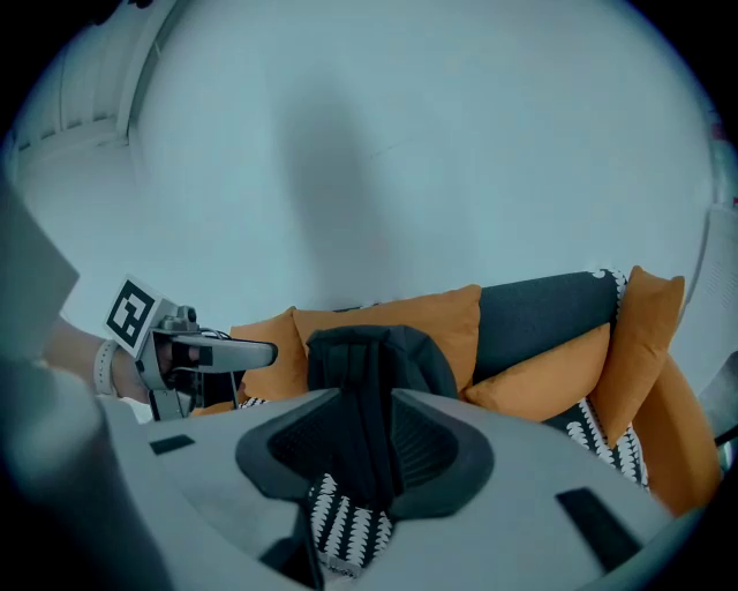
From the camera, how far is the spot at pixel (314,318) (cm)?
46.1
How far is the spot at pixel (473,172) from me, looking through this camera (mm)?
279
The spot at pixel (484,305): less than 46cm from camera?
Yes
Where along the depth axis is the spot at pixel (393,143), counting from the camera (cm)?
29.5
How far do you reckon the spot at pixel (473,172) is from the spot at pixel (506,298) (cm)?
28.5
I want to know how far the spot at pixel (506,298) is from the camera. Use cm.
34.5
